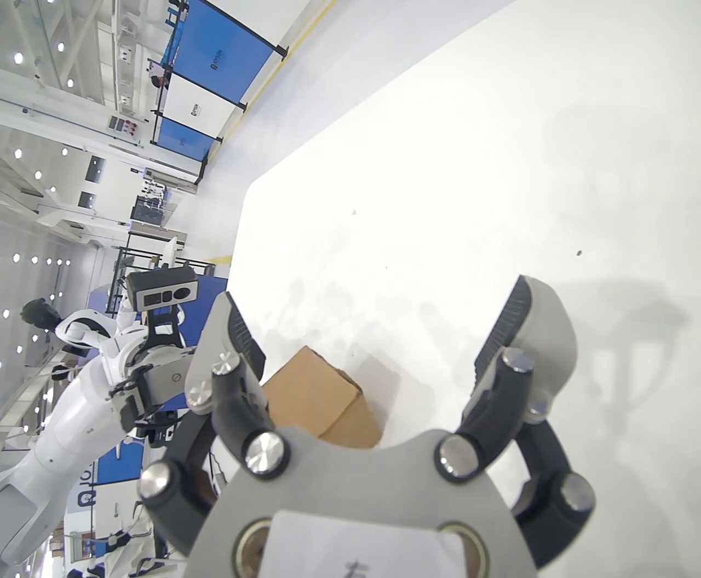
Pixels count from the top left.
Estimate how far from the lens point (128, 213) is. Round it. 515 centimeters or so.
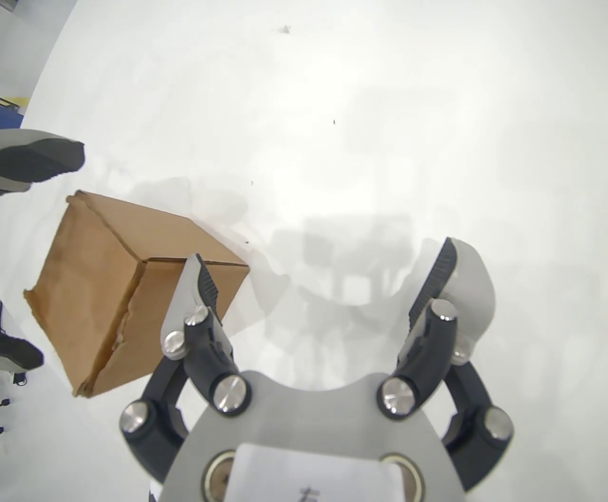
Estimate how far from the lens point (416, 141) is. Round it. 15 centimeters or so.
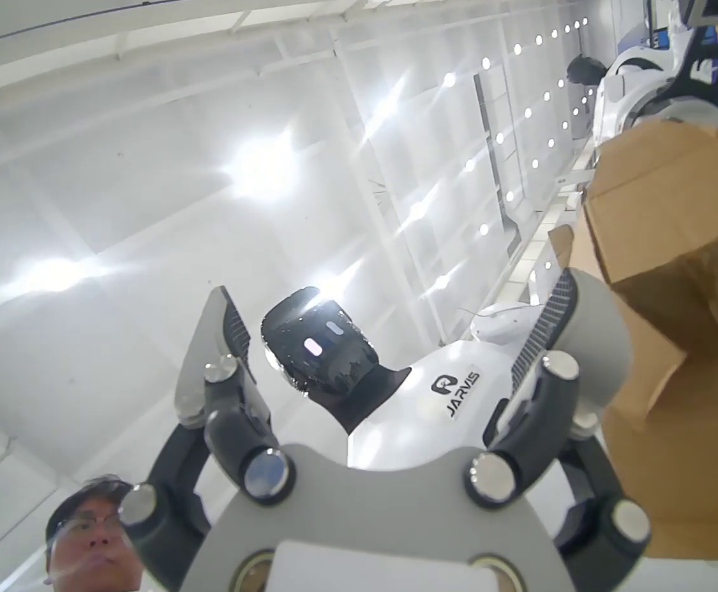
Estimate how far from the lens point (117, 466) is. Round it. 362 centimeters or so.
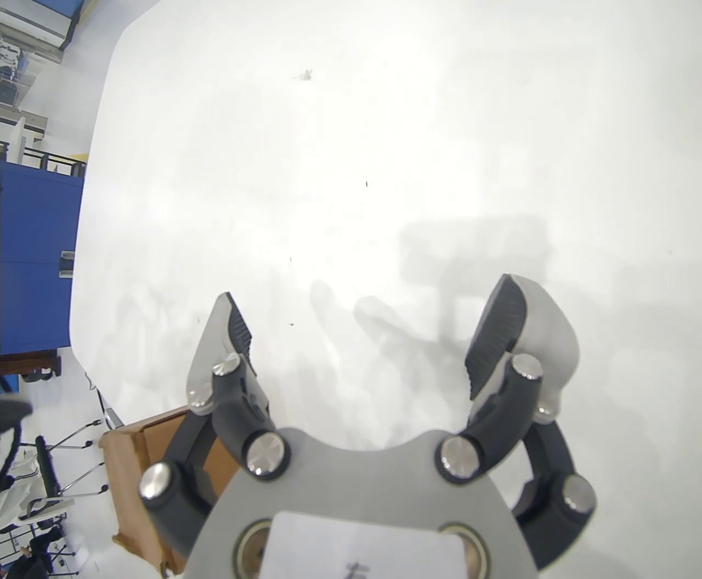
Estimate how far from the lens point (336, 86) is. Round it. 18 centimeters or so.
